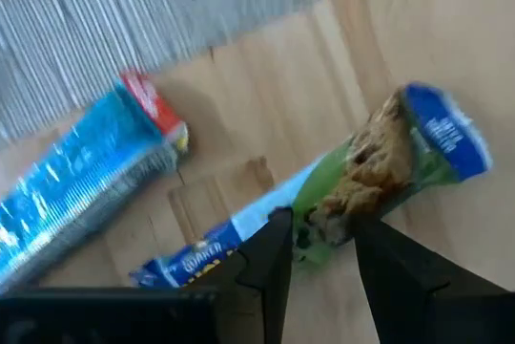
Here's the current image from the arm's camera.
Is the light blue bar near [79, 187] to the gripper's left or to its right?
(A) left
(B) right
(A) left
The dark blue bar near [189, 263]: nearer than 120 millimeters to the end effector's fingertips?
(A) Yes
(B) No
(A) Yes
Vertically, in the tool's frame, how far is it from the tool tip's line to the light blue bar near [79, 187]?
Up 16 millimeters
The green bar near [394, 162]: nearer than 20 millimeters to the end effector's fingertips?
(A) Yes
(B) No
(B) No
